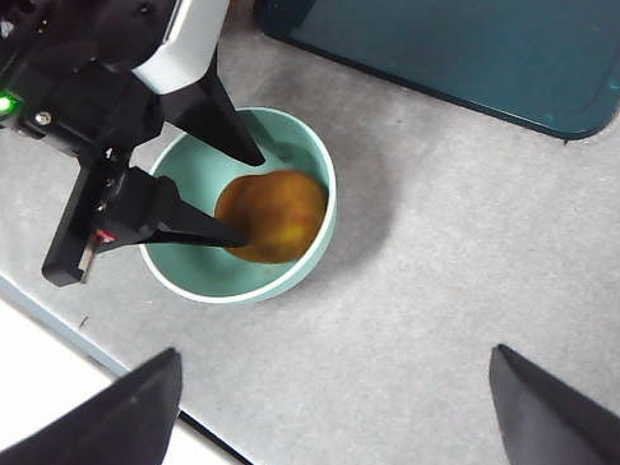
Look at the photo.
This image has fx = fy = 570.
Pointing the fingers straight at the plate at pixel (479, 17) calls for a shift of 96 millimetres right and 63 millimetres up.
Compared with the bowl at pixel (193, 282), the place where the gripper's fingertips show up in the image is lower.
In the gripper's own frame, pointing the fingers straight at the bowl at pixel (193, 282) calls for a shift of 81 millimetres left and 75 millimetres down.
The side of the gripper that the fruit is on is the left.
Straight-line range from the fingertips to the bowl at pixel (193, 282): 217 millimetres.
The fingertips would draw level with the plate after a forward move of 308 millimetres.
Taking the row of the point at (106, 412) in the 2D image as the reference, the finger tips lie above it.
